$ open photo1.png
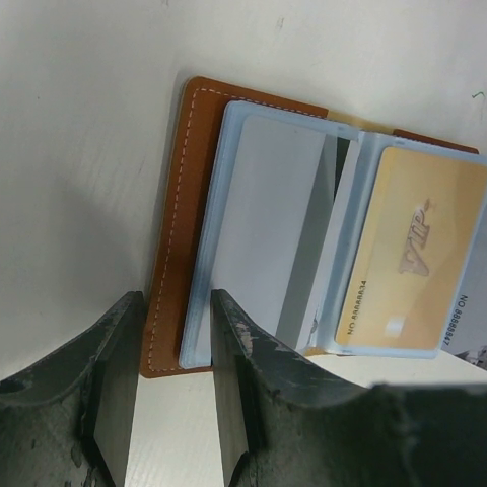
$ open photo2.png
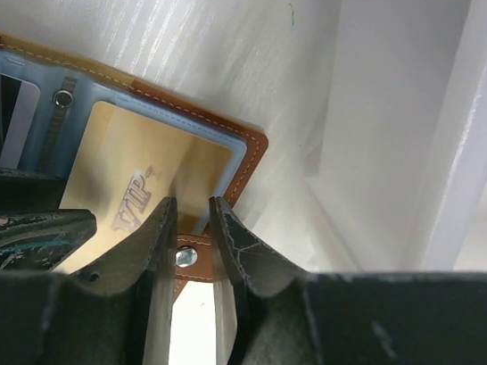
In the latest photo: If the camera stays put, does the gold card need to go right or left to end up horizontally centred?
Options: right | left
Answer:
right
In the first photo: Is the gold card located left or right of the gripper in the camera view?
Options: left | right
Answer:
right
